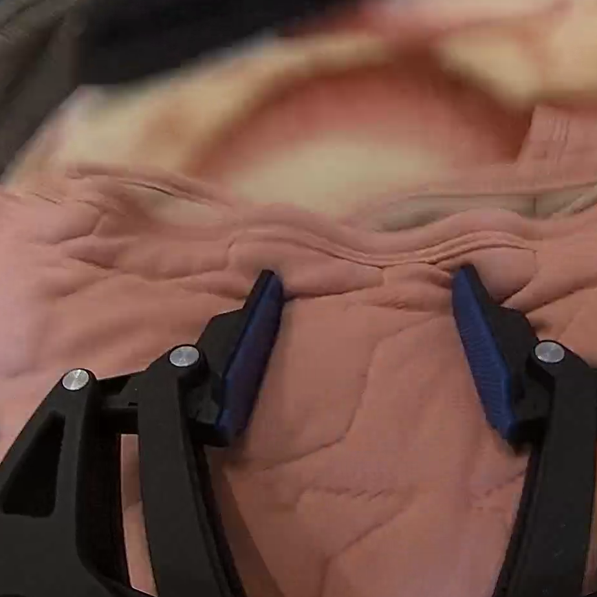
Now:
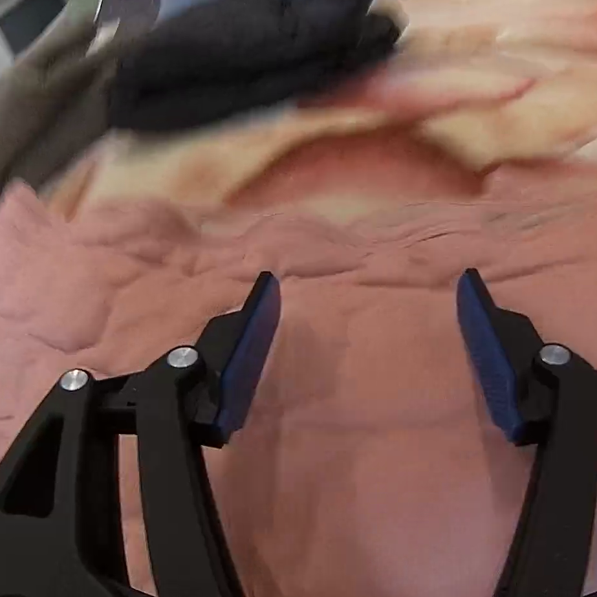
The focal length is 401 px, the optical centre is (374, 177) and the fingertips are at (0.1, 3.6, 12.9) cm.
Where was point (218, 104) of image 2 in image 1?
[190, 42]
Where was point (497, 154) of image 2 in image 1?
[532, 85]
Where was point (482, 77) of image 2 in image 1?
out of view
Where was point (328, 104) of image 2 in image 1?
[318, 31]
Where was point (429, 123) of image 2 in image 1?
[445, 47]
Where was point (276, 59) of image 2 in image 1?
out of view
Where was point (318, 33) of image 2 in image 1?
out of view
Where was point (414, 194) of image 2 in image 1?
[430, 140]
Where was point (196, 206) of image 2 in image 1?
[172, 172]
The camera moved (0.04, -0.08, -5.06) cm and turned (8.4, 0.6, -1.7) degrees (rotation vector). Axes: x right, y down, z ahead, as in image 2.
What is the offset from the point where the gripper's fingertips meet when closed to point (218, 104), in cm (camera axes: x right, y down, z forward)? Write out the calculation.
Same point in image 1: (190, 42)
Lens distortion: too large to triangulate
Depth by eye: about 29.5 cm
Right of the camera: about -12.2 cm
Down from the camera: about -5.8 cm
From the fingertips = (right, down, depth) - fingertips = (-12.2, -5.8, 29.5) - (0.1, 3.6, 12.9) = (-12.3, -9.4, 16.6) cm
Between the fingers? no
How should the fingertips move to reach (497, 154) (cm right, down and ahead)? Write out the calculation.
Same point in image 1: (532, 85)
Lens distortion: too large to triangulate
Depth by eye: about 22.2 cm
Right of the camera: about 7.1 cm
Down from the camera: about -1.3 cm
From the fingertips = (right, down, depth) - fingertips = (7.1, -1.3, 22.2) - (0.1, 3.6, 12.9) = (7.0, -4.9, 9.3) cm
Between the fingers? no
